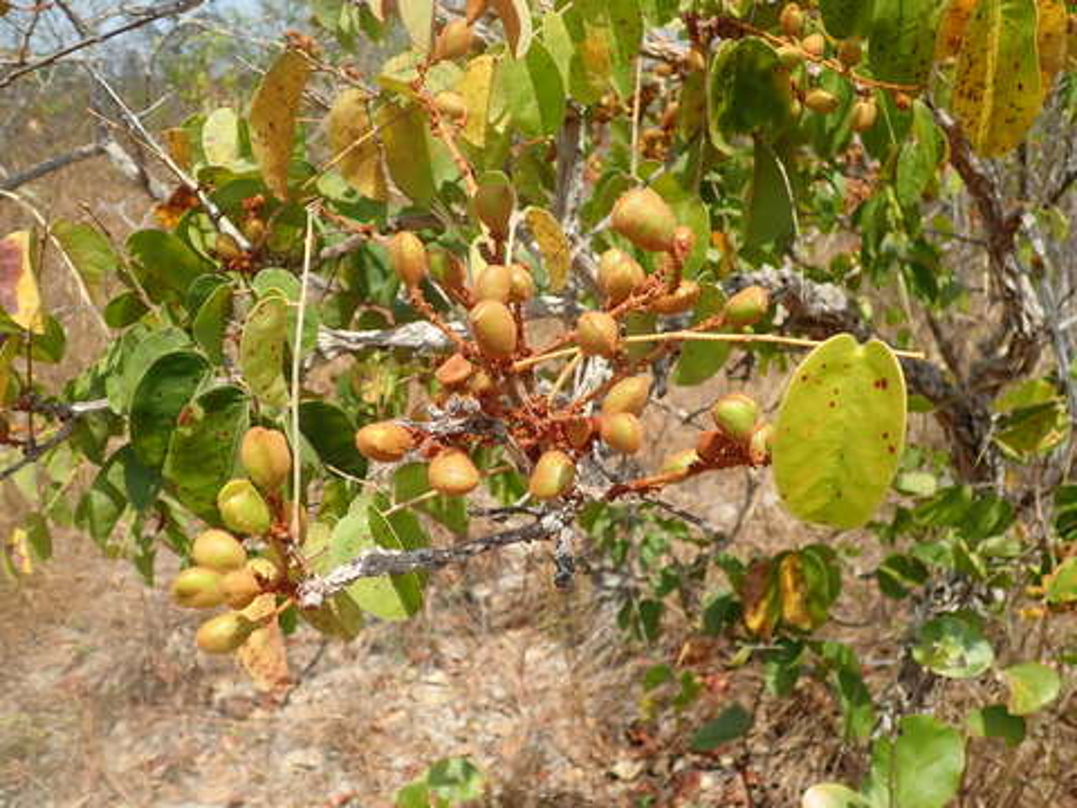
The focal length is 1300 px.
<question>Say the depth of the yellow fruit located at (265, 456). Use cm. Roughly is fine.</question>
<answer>43 cm</answer>
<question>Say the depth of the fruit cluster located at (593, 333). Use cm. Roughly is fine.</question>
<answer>41 cm</answer>
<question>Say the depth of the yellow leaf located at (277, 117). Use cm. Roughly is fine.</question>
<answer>51 cm</answer>
